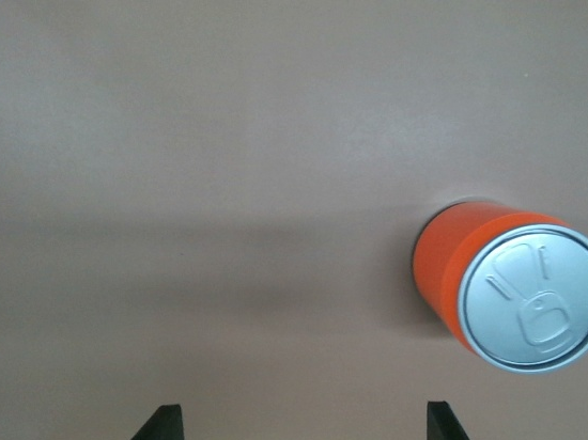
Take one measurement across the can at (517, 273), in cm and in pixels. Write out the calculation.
Real span ~ 16.1 cm
Opposite edges: (468, 347), (555, 217)
Span in pixels = sqrt((555 - 468)**2 + (347 - 217)**2) = 156 px
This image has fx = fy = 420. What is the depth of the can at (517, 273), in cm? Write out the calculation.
Distance = focal length * real span / span in pixels = 420 * 16.1 / 156 = 43.3 cm
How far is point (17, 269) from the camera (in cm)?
62.8
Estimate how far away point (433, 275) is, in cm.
50.6
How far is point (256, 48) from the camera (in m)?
0.562
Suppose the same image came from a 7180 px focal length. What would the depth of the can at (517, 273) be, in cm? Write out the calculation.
Distance = focal length * real span / span in pixels = 7180 * 16.1 / 156 = 741.0 cm
